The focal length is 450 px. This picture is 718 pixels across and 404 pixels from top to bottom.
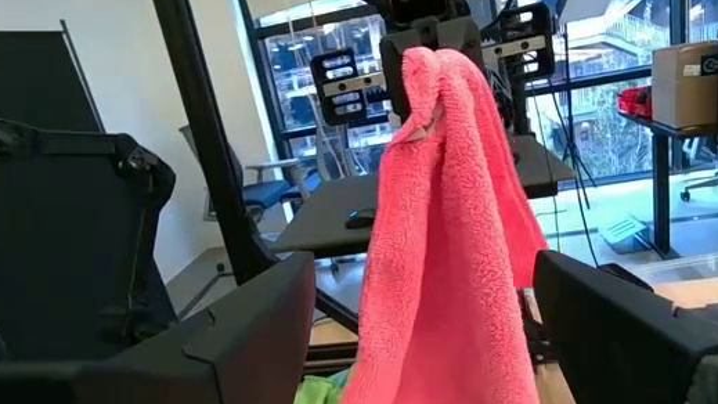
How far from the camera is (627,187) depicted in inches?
129.58

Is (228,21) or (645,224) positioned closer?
(645,224)

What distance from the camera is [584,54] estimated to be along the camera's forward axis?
3205 millimetres

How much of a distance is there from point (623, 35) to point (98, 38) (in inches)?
141.05

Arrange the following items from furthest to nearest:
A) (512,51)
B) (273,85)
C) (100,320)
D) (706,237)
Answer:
1. (273,85)
2. (706,237)
3. (100,320)
4. (512,51)

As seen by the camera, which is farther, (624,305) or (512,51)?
(512,51)

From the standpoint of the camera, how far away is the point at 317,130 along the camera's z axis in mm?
3453

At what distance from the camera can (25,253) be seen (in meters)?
2.12

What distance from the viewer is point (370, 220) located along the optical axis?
1210mm

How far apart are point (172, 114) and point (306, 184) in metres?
1.15

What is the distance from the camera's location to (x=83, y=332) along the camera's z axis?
2.35 metres

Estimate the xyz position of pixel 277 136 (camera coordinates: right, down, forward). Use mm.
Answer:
(-688, -562, 3858)

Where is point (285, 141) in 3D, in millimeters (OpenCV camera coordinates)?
(-624, -520, 3898)

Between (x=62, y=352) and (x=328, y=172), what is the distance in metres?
1.82

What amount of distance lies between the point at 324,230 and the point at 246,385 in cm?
119.0

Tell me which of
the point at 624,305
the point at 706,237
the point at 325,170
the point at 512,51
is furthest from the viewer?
the point at 325,170

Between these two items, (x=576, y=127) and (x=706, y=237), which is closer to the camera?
(x=706, y=237)

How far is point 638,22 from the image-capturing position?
120.87 inches

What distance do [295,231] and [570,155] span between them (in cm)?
277.3

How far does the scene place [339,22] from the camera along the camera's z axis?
3.52 m

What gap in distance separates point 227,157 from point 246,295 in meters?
0.59

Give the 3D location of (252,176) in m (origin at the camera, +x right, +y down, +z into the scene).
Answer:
(-0.860, -0.211, 3.706)

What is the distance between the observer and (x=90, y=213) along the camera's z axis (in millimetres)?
2460
